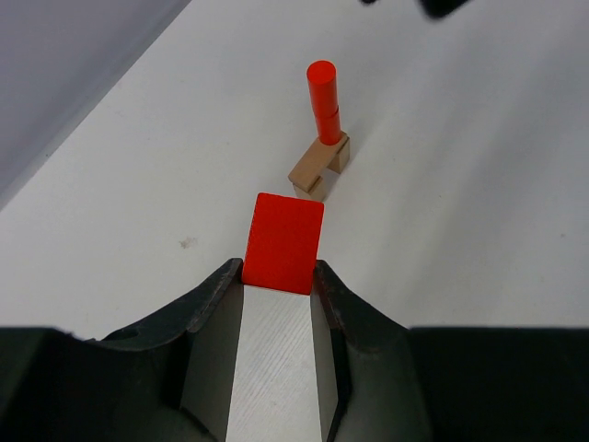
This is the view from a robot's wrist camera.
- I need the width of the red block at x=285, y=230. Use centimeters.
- About 2.5 cm across.
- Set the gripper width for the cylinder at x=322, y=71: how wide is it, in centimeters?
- It measures about 2.3 cm.
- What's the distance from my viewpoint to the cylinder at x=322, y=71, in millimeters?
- Approximately 292 mm.
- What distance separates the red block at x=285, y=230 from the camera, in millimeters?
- The camera is 131 mm from the red block at x=285, y=230.
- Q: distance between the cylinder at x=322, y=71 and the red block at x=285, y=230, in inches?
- My estimate is 8.2 in.
